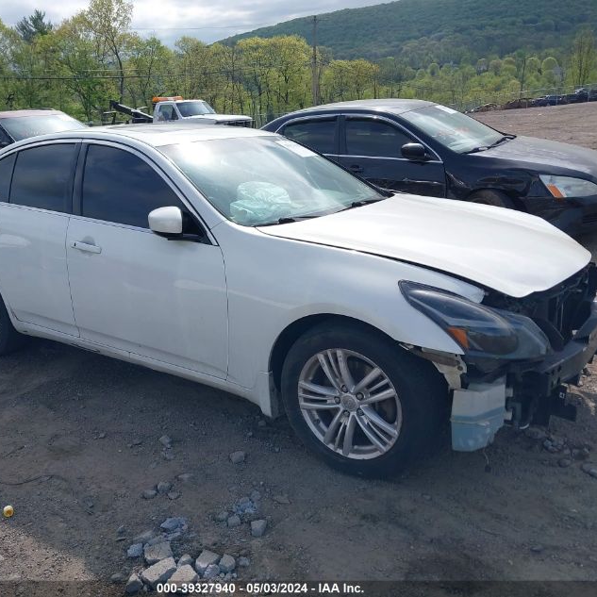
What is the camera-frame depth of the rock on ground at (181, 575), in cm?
276.2
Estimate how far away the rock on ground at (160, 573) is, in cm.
277.3
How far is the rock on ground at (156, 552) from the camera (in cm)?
290.2
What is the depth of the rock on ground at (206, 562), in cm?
283.6
